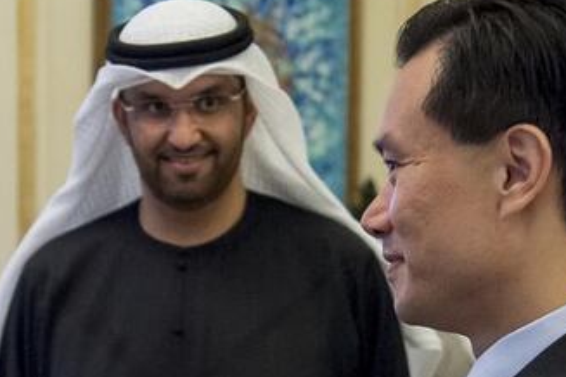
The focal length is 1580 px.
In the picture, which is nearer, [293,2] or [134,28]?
[134,28]

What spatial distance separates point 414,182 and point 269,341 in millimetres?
1304

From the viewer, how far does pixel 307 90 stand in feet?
25.5

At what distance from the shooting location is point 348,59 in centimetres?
793

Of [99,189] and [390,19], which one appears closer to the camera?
[99,189]

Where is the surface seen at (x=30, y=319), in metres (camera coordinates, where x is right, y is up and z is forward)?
(-0.49, -0.25, 3.00)

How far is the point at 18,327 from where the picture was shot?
301 centimetres

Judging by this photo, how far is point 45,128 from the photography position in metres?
6.96

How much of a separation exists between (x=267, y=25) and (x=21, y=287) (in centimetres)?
473

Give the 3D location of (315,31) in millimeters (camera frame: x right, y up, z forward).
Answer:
(156, 762, 7822)

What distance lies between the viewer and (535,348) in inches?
61.3

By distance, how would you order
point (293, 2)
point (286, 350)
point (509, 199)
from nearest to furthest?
1. point (509, 199)
2. point (286, 350)
3. point (293, 2)

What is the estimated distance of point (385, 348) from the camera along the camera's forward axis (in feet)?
9.53

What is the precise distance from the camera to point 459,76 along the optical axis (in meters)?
1.57

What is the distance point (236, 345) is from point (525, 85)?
4.70 feet

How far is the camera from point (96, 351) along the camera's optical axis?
2.90m

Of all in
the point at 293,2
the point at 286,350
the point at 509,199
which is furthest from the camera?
the point at 293,2

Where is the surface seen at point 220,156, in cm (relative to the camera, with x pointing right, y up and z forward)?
(-12, 6, 296)

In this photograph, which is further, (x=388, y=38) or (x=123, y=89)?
(x=388, y=38)

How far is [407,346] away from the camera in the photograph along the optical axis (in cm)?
332

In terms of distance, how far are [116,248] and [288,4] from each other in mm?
4821

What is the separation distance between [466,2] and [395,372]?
1390mm

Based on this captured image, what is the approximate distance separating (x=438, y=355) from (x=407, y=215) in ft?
5.77
